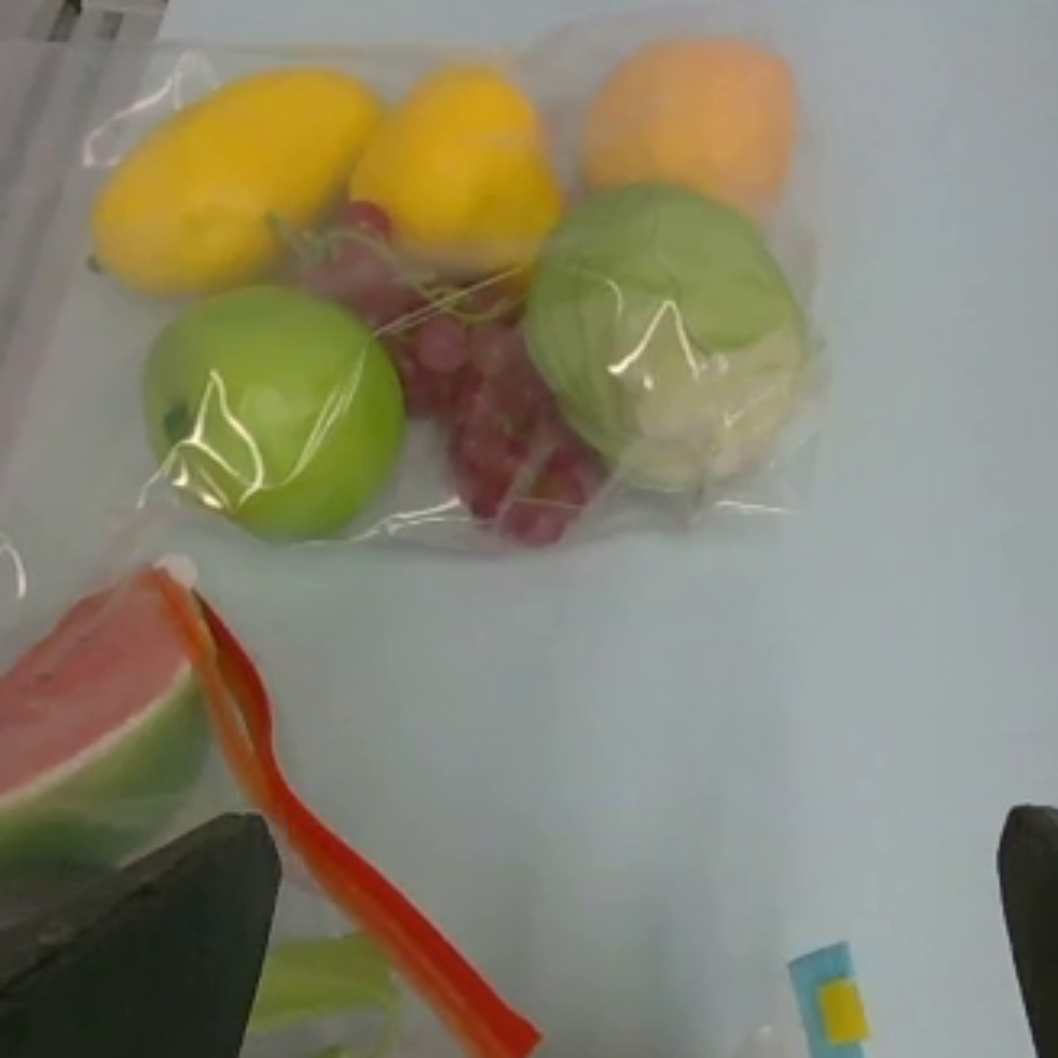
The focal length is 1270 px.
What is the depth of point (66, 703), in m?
0.332
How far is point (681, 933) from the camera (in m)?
0.377
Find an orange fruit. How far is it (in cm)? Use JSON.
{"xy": [697, 111], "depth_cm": 40.2}
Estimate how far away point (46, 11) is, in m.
0.517
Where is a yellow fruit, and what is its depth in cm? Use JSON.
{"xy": [237, 169], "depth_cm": 40.1}
